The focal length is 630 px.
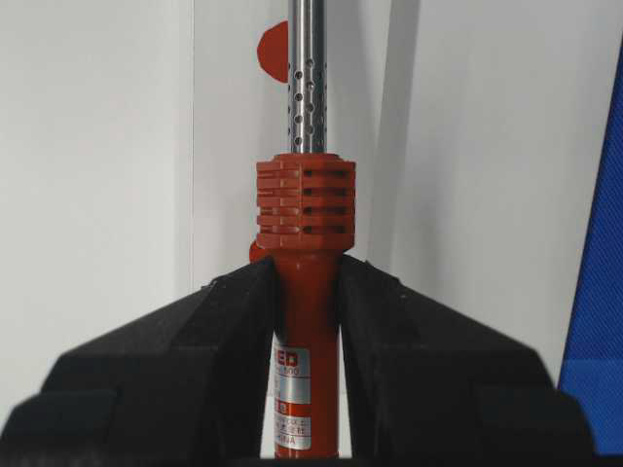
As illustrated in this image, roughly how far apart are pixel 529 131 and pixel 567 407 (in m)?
0.167

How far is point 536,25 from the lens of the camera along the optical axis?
21.2 centimetres

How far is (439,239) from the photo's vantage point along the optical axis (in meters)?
0.233

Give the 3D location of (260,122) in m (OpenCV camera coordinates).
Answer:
(-0.014, -0.036, 0.190)

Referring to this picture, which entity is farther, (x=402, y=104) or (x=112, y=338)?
(x=402, y=104)

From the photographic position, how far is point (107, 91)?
0.201 metres

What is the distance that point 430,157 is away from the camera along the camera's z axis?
222mm

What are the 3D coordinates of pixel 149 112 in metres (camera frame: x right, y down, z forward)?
(-0.051, -0.042, 0.204)

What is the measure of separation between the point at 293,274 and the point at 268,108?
0.062 metres

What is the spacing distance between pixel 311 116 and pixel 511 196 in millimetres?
108

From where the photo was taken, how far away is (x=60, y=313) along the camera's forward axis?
22.3 centimetres

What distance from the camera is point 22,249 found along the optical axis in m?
0.214

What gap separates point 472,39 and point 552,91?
0.114 feet

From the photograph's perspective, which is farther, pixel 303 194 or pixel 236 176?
pixel 236 176

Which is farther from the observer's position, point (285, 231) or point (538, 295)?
point (538, 295)

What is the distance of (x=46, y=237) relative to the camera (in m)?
0.214

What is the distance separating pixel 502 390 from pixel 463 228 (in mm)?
162

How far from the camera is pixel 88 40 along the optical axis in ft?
0.641

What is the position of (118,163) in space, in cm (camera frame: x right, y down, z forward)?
(-6.3, -2.6, 20.9)

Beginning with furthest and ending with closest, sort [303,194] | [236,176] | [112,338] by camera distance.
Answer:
1. [236,176]
2. [303,194]
3. [112,338]

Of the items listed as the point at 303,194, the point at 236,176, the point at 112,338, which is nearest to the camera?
the point at 112,338

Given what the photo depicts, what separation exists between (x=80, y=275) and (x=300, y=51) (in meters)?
0.118

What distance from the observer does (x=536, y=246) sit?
23.9 centimetres
